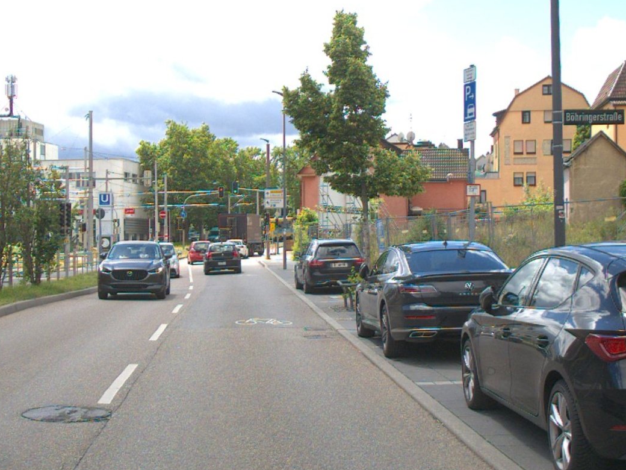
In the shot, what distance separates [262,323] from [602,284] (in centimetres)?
1207

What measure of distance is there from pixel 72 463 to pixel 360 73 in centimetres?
1420

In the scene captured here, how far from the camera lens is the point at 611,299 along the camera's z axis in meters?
6.14

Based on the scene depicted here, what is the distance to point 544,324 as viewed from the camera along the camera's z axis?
6784 millimetres

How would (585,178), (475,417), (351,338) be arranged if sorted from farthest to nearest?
(585,178), (351,338), (475,417)

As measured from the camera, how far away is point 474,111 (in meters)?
16.7

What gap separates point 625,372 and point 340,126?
14931 mm

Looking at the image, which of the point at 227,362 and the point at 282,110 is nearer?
the point at 227,362

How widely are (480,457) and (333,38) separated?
14965mm

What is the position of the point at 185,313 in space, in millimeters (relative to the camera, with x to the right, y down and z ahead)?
(-2700, 1575, 20424)

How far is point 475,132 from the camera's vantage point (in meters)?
16.6

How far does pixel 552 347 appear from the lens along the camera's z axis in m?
6.70

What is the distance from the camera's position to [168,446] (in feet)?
23.7

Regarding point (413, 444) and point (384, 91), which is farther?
point (384, 91)

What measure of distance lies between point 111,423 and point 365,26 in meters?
14.0

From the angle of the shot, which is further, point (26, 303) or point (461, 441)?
point (26, 303)

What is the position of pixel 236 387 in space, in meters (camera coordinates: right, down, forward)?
(-0.80, 1.52, 10.16)

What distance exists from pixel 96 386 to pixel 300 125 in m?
11.4

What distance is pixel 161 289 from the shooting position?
25.7m

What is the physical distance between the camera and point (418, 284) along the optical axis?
39.4 feet

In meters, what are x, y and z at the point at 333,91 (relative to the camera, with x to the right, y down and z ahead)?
(0.43, -2.90, 20.70)

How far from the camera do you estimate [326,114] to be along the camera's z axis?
20.8 m

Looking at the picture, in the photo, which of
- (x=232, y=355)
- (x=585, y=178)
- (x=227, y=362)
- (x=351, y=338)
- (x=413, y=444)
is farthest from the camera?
(x=585, y=178)
